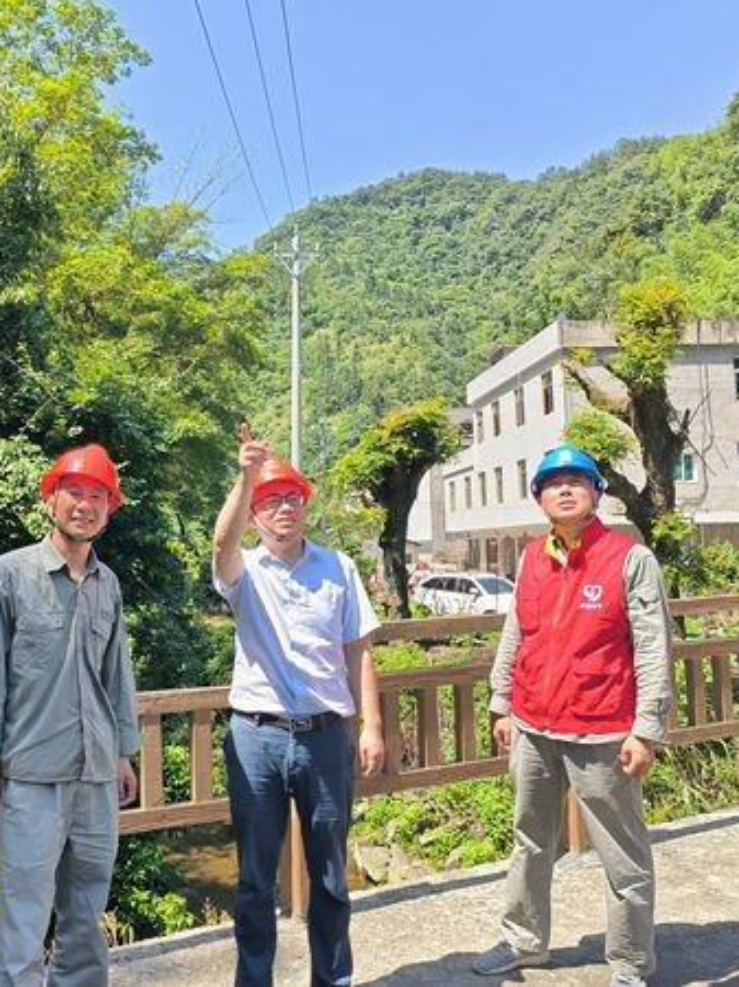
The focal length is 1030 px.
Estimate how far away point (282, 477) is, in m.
3.375
